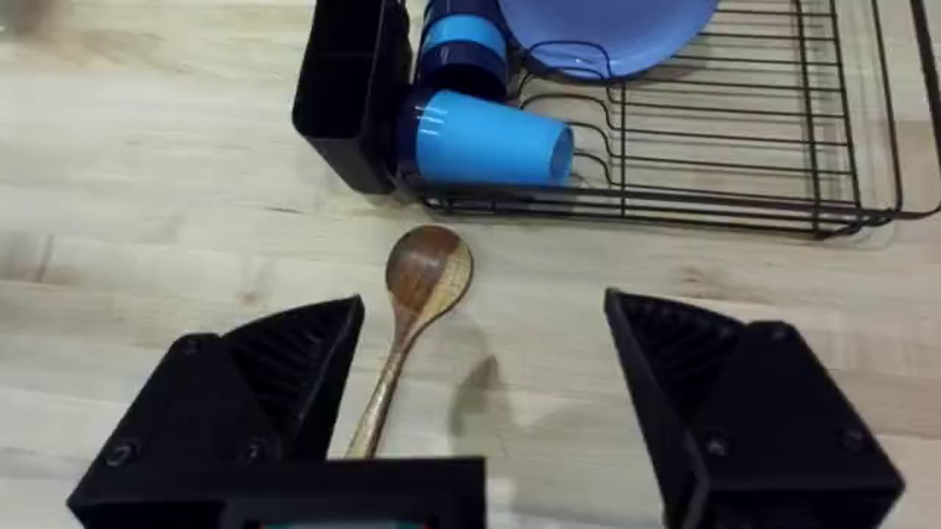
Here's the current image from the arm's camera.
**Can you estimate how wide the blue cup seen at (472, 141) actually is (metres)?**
0.059

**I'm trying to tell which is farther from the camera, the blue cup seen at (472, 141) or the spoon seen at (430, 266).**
spoon

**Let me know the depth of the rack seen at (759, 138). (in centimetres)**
47.7

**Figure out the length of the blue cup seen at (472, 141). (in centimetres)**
12.9

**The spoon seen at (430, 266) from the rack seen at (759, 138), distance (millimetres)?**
312

